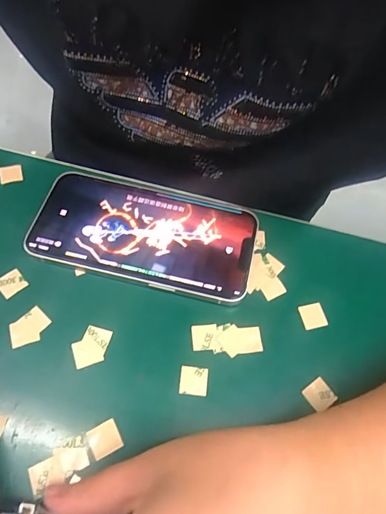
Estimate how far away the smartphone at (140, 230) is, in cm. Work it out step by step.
Edge pixels: (40, 209), (252, 258)
True size across the line of sight ≈ 14.6 cm
Size in pixels = sqrt((252 - 40)^2 + (258 - 209)^2) = 218 px
Focal length ≈ 380 px
Depth = focal length * true size / size in pixels = 380 * 14.6 / 218 = 25.4 cm
